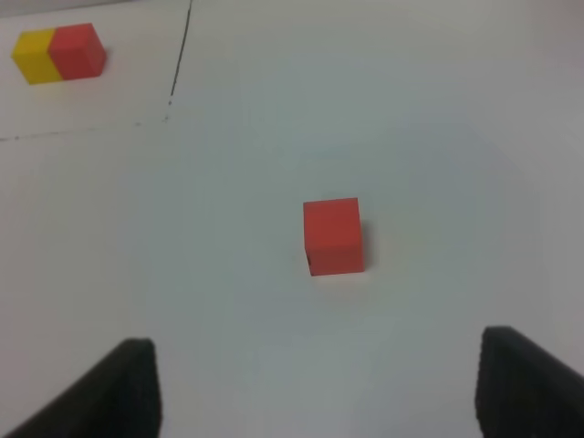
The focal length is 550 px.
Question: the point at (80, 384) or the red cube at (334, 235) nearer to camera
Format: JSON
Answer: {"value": "point at (80, 384)"}

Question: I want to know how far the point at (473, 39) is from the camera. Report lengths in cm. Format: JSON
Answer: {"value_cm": 54.0}

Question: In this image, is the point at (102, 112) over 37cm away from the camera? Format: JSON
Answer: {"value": true}

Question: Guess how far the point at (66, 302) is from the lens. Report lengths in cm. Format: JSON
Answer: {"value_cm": 40.6}

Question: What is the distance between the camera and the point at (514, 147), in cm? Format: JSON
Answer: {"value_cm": 44.9}

